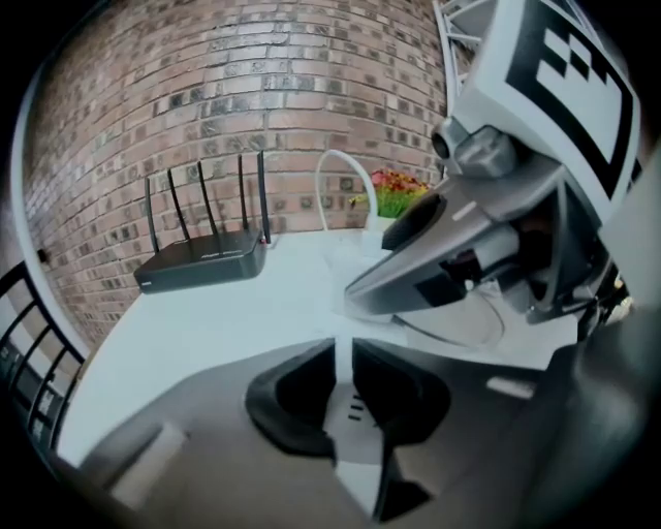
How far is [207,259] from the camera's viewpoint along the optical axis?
20.2cm

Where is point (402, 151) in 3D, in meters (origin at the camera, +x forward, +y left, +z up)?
(0.442, -0.230, 0.382)

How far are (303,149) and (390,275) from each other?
453 millimetres

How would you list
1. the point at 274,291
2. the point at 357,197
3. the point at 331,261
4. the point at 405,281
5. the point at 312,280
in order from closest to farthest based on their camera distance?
the point at 405,281
the point at 274,291
the point at 312,280
the point at 331,261
the point at 357,197

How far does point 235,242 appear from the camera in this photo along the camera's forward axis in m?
0.27

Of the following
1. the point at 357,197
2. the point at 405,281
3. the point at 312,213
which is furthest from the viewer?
the point at 312,213

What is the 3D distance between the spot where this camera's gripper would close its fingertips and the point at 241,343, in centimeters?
11.4

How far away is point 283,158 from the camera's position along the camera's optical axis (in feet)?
1.21

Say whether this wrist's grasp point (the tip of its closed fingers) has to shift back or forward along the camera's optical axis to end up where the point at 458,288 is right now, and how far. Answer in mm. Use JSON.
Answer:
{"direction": "back", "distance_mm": 52}

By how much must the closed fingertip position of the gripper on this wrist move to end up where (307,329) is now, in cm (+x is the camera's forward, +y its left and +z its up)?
(5.2, 3.9, -2.0)

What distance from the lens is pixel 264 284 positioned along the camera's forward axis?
0.23m

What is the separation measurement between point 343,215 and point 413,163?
12.98 inches

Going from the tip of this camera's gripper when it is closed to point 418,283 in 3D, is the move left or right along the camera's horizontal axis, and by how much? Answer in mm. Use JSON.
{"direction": "right", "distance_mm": 30}

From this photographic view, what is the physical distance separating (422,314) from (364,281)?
0.458 feet

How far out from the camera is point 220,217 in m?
0.38

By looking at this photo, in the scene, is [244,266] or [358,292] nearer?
[358,292]

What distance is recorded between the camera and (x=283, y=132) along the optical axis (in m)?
0.34

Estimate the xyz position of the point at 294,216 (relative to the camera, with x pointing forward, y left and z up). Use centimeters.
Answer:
(45.0, 12.1, 13.9)

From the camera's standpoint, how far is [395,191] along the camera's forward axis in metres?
0.30

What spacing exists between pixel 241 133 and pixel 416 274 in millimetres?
508

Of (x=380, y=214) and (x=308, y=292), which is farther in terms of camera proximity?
(x=380, y=214)

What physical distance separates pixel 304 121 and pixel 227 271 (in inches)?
16.79

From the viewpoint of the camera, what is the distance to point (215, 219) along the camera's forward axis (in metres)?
0.38

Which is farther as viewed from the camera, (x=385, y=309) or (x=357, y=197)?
(x=357, y=197)

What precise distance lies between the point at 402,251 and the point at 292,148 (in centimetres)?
44.7

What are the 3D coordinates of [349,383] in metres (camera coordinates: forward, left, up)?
(0.122, -0.013, -0.112)

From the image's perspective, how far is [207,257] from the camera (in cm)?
20.9
